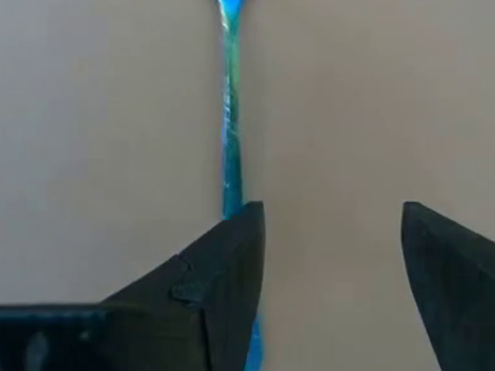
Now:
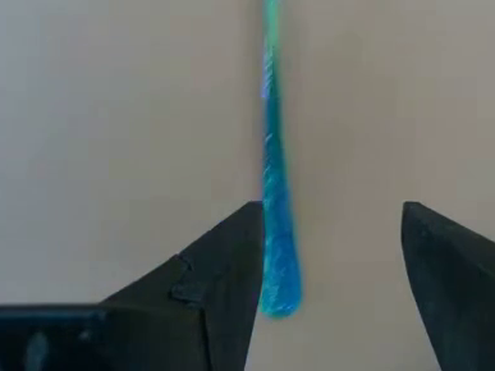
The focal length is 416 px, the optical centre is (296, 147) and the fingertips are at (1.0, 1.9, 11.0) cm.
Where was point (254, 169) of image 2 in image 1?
[214, 192]
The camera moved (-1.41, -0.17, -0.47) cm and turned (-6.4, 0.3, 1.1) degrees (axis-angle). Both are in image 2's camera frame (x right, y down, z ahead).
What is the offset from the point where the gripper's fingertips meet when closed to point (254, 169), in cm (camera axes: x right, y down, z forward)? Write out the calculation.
Match in image 1: (214, 192)
Lens distortion: small
Without the rotation = (214, 192) rotated by (6.4, -0.3, -1.1) degrees = (213, 147)
Shift in x = 213 - 254 = -41 px
Pixels from centre = 213 - 296 = -83 px
Depth = (focal length × move right - pixels from centre × move ahead) / shift = (416 × (-1.41) - (-83) × (-0.47)) / (-41) = (-586.56 - 39.01) / (-41) = -625.57 / (-41) = 15.3 cm
Right of the camera = (x - centre x) × depth / focal length = (254 - 296) × 15.3 / 416 = -1.5 cm
Down from the camera = (y - centre y) × depth / focal length = (169 - 147) × 15.3 / 416 = 0.8 cm
From the fingertips = (right, down, depth) - fingertips = (-1.5, 0.8, 15.3) - (1.0, 1.9, 11.0) = (-2.5, -1.1, 4.3) cm
Would the fingertips close on that exact spot? no
